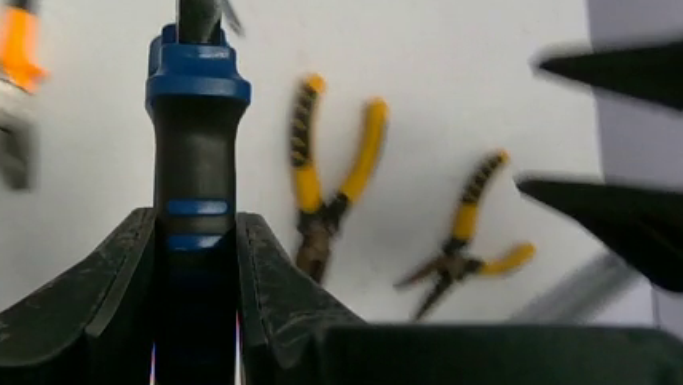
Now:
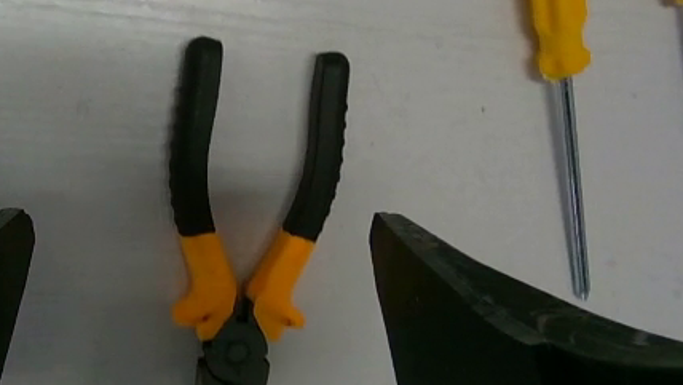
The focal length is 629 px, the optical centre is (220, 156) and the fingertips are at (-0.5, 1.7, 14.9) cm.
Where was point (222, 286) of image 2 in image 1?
out of view
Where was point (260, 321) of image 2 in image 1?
[10, 76]
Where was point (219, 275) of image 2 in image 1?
out of view
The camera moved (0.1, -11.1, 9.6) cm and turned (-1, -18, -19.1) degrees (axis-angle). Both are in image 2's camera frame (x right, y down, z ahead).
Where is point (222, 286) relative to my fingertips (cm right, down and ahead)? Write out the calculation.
Same point in image 1: out of view, so can't triangulate
Depth ≈ 19.8 cm
Right of the camera = (x - centre x) * depth / focal length = (222 - 220) * 19.8 / 629 = 0.1 cm
Down from the camera = (y - centre y) * depth / focal length = (286 - 156) * 19.8 / 629 = 4.1 cm
Offset = (right, down, depth) - fingertips = (0.1, 4.1, 19.8) - (-0.5, 1.7, 14.9) = (0.6, 2.4, 4.9) cm
Is that point where the fingertips would close? no
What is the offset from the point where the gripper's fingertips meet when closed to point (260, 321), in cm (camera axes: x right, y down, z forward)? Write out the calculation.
Same point in image 1: (10, 76)
Lens distortion: small
Corrected for the turn = (10, 76) rotated by (1, 18, 19.1) degrees = (249, 39)
Disparity in y = 39 - 321 = -282 px
Pixels from centre = 39 - 156 = -117 px
Depth = (focal length * move down - pixels from centre * move ahead) / disparity = (629 * (-11.1) - (-117) * 9.6) / (-282) = (-6981.9 - (-1123.2)) / (-282) = -5858.7 / (-282) = 20.8 cm
Right of the camera = (x - centre x) * depth / focal length = (260 - 220) * 20.8 / 629 = 1.3 cm
Down from the camera = (y - centre y) * depth / focal length = (321 - 156) * 20.8 / 629 = 5.5 cm
Offset = (right, down, depth) - fingertips = (1.3, 5.5, 20.8) - (-0.5, 1.7, 14.9) = (1.8, 3.8, 5.9) cm
Is that point where the fingertips would close? no
